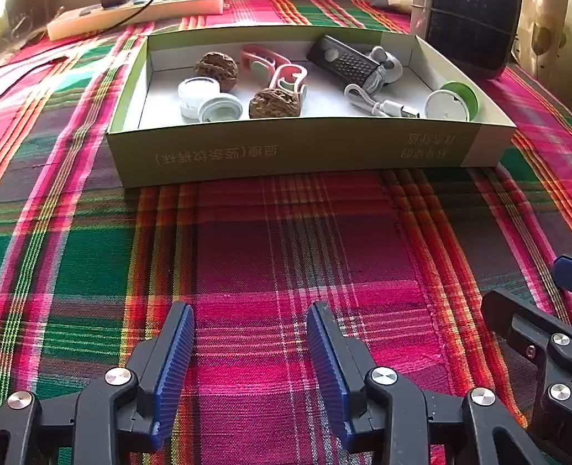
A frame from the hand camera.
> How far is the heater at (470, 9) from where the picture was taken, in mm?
246 mm
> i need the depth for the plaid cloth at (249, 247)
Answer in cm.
14.9 cm
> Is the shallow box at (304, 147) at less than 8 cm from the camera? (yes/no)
No
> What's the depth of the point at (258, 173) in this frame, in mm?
172 mm
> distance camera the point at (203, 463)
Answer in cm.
9.2 cm
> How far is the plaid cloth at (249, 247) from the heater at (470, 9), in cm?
31.6 cm
